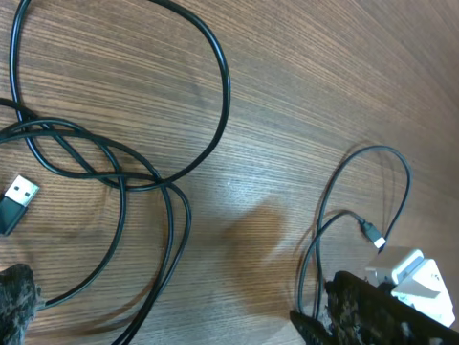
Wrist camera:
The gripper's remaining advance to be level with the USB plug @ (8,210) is 62 mm.
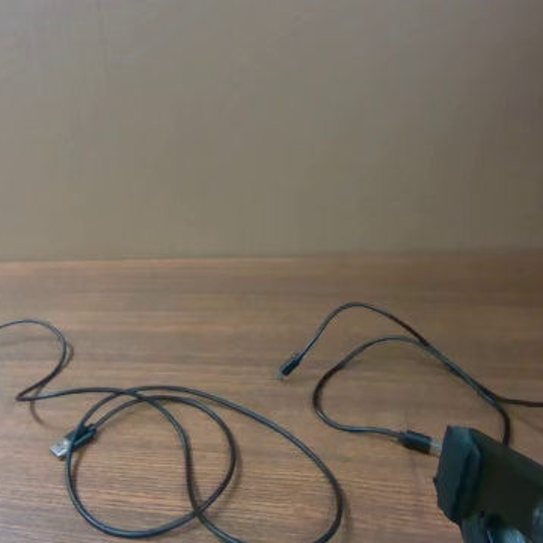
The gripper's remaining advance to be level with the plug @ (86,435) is 204 mm.
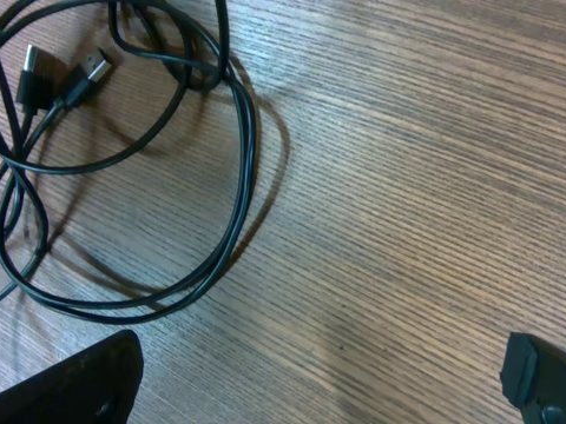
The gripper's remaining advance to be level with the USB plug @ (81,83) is 116 mm.
